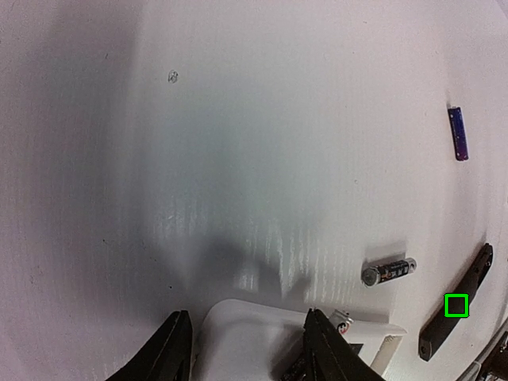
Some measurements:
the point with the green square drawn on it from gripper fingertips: 21.8 cm
